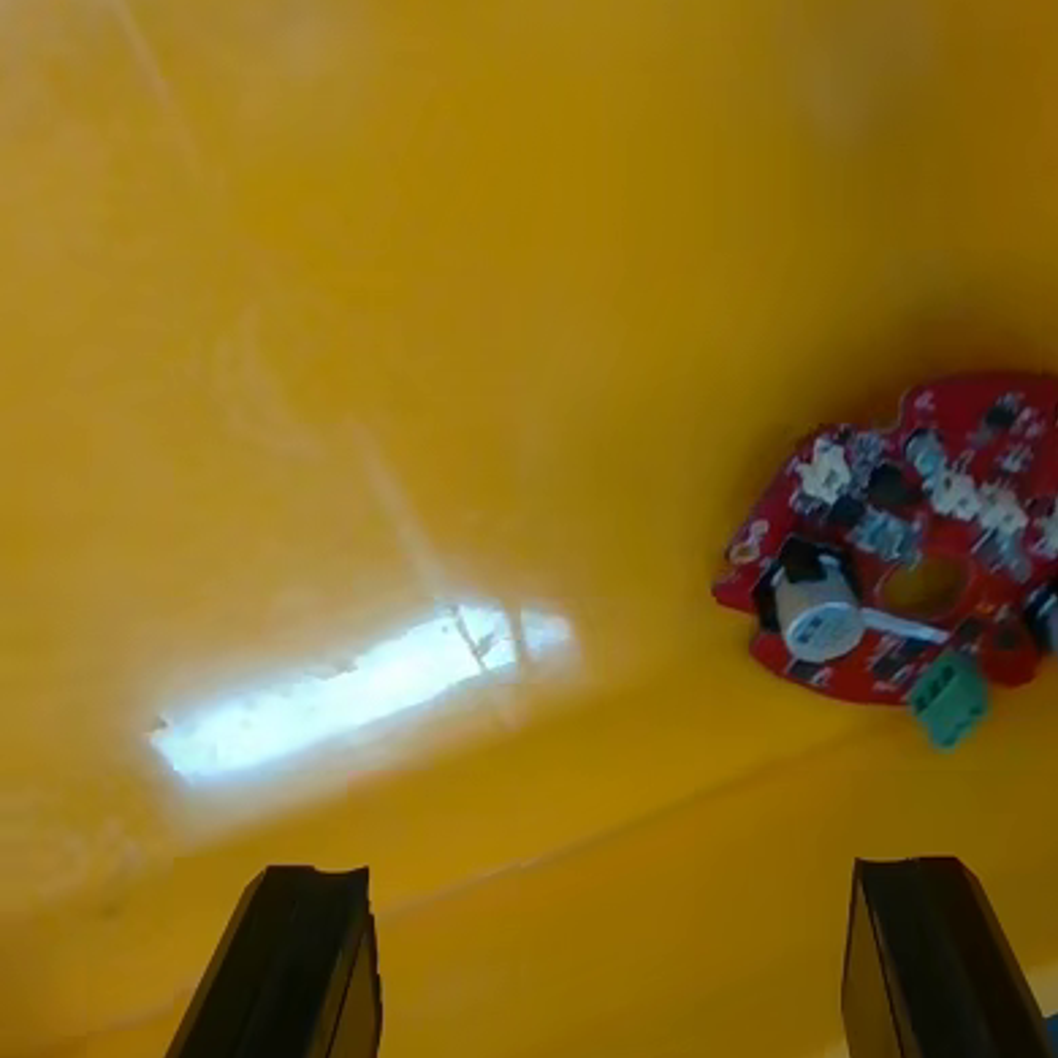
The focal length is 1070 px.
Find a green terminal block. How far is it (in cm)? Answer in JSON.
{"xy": [948, 698], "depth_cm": 23.4}
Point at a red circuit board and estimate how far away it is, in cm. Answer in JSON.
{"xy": [1018, 486], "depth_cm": 21.1}
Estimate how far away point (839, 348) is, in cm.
20.6
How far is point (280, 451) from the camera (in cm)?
19.6
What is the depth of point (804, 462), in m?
0.201
